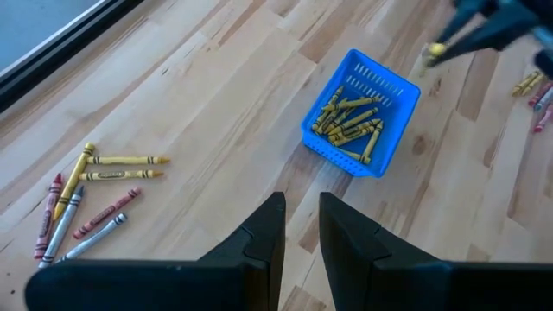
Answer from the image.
Prompt: Looking down the gripper's axis, how far ahead of the tips is the blue basket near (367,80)? Measure in cm.
Response: 32.4 centimeters

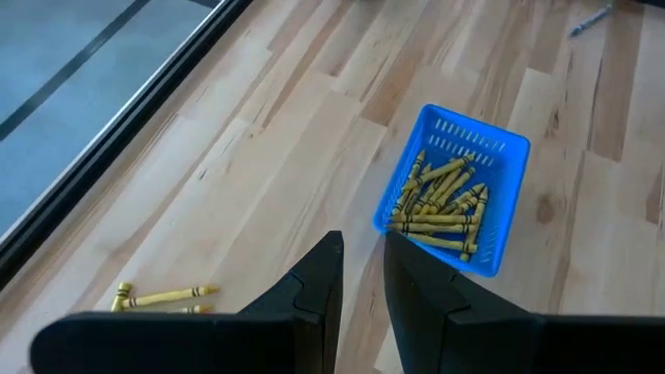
Prompt: Looking down the gripper's axis, how far ahead of the tips is the blue basket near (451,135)? Measure in cm.
Response: 27.4 centimeters

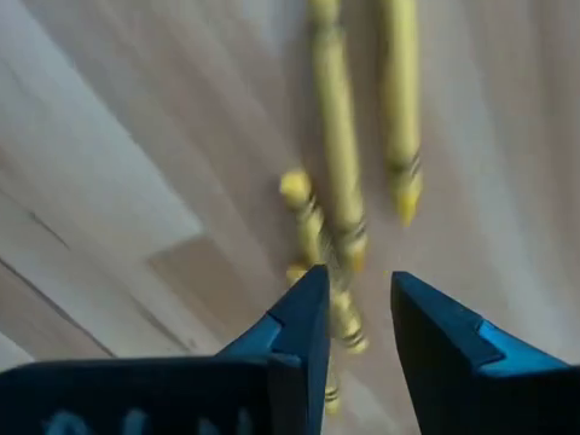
Prompt: Looking down the gripper's axis, how far ahead of the tips is the yellow crayon near (401,67)? Measure in cm.
Response: 1.5 centimeters

